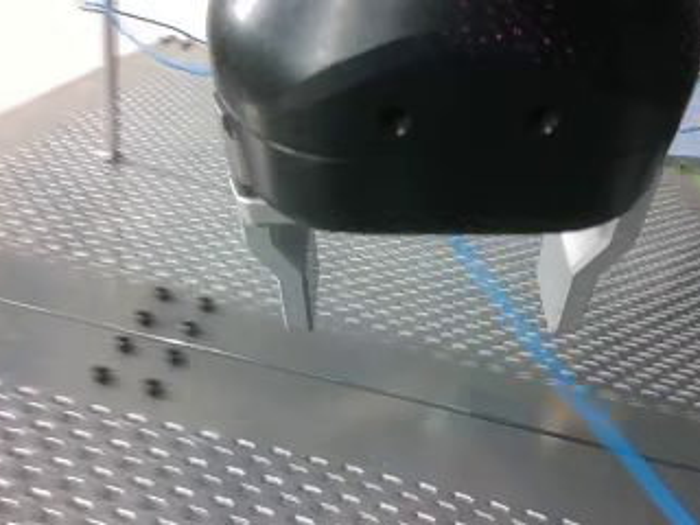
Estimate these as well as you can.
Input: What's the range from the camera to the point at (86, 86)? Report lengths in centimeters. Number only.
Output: 79.2
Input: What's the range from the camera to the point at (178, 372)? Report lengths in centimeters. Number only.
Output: 40.1
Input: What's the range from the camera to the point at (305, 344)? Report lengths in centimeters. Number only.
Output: 44.7
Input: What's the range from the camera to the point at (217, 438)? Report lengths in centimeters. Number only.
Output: 36.1
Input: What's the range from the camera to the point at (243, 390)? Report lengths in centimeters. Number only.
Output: 39.8
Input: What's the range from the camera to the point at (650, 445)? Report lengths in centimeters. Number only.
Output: 42.0
